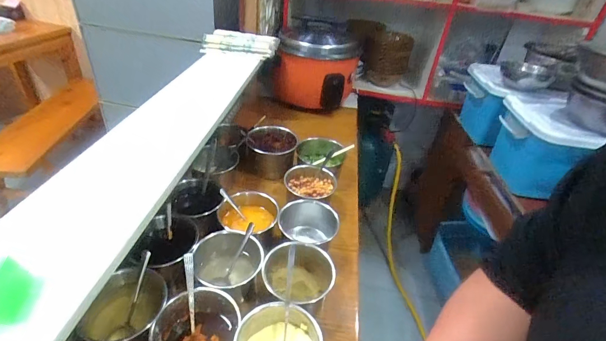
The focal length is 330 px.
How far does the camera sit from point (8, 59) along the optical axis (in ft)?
6.369

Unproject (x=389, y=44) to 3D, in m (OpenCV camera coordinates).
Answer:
(0.374, -0.544, 1.432)

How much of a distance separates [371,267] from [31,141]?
184.6 cm

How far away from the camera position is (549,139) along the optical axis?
91.5 centimetres

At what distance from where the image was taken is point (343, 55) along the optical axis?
1.181m

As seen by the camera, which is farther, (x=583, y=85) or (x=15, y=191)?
(x=15, y=191)

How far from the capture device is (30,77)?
2.099m

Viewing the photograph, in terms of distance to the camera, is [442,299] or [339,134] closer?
[339,134]

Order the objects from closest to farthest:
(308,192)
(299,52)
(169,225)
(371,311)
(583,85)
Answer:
1. (169,225)
2. (308,192)
3. (583,85)
4. (299,52)
5. (371,311)

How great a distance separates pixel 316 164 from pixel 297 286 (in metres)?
0.425

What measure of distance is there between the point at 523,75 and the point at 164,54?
1.361 metres

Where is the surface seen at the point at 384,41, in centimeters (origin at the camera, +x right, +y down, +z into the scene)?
(34.8, -54.9, 141.4)

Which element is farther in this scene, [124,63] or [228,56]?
[124,63]

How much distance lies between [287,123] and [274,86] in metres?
0.144

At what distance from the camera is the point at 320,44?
3.723ft

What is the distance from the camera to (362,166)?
1.771 metres

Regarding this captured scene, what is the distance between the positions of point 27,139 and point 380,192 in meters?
1.883

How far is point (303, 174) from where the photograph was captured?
0.875m

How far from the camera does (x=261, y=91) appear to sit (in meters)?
1.176

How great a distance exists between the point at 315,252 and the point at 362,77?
0.992 m

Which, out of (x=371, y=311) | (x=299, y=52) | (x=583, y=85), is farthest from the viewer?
(x=371, y=311)

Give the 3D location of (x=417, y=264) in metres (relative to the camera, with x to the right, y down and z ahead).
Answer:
(0.575, 0.471, 1.662)

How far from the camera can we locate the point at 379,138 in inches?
66.87
